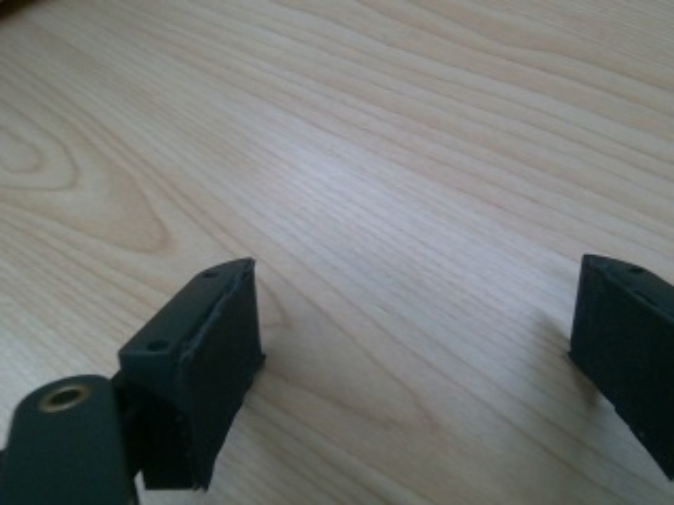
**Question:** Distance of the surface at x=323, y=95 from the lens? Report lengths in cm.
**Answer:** Approx. 14.7 cm.

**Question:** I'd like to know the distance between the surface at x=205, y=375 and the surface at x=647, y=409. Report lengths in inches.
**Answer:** Approx. 2.6 in.

